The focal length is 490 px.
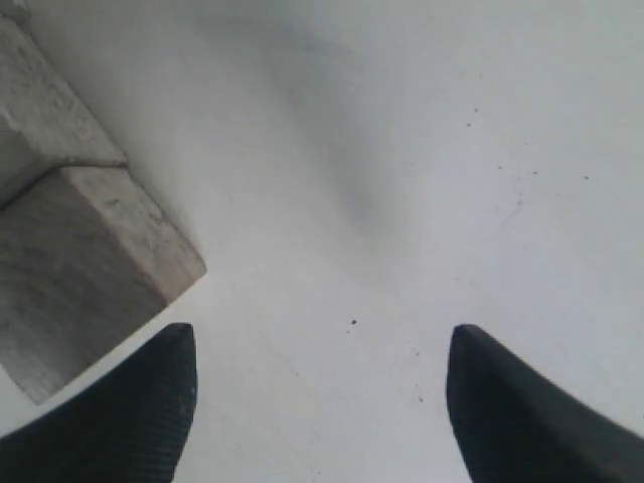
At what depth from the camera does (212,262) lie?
0.148 metres

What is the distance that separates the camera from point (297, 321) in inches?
5.92

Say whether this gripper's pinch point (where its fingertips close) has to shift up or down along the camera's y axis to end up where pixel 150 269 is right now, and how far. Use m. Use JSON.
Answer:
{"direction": "up", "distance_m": 0.022}

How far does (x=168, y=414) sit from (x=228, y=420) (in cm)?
5.8

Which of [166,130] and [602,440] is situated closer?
[602,440]

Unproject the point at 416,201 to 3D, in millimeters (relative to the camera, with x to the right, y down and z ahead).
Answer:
(28, -6, 145)

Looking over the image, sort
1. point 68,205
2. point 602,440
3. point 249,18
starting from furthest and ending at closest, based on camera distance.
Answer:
point 249,18 > point 68,205 > point 602,440

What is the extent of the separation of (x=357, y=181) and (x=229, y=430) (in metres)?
0.086

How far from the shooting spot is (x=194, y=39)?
14.0 centimetres

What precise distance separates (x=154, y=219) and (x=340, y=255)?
53mm

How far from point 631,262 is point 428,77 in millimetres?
82

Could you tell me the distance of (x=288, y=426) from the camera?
6.08 inches

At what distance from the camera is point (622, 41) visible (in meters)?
0.142

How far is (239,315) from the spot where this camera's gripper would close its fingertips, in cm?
3.8

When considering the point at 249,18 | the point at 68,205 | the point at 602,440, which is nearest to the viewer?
the point at 602,440

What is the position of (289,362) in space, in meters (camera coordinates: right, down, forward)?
(-0.010, 0.043, 0.152)

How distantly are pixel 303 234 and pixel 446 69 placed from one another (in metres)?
0.062

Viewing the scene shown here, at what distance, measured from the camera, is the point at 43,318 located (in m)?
0.104

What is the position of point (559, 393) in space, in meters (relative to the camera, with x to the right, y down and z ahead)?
(0.041, 0.030, 0.087)

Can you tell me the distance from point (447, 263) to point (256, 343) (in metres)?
0.063

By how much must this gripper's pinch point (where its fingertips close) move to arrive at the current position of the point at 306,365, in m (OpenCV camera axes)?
(-0.004, 0.012, 0.032)

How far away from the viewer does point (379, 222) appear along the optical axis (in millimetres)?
146

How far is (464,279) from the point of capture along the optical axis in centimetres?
14.9

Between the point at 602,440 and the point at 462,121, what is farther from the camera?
the point at 462,121

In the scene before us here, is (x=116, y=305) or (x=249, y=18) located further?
(x=249, y=18)

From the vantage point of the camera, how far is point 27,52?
0.412ft

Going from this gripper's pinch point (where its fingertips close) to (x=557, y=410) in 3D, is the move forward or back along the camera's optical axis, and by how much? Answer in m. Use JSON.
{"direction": "back", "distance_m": 0.039}
